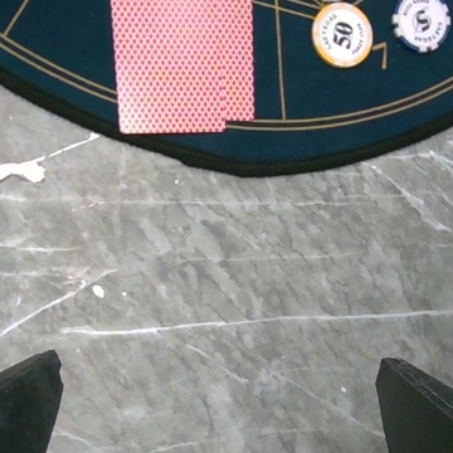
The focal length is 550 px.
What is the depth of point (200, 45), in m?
0.327
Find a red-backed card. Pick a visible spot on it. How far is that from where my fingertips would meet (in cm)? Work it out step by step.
Where the fingertips would meet: pixel (216, 368), depth ≈ 14.9 cm
Red-backed card: pixel (166, 32), depth ≈ 32.3 cm
Forward = object depth - fingertip depth = 32.3 - 14.9 = 17.4 cm
Right of the fingertips ≈ -3.6 cm
Down from the fingertips ≈ -17.7 cm
Distance = sqrt(forward^2 + right^2 + down^2) = sqrt(17.4^2 + (-3.6)^2 + (-17.7)^2) = 25.1 cm
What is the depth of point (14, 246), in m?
0.321
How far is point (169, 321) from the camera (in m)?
0.341
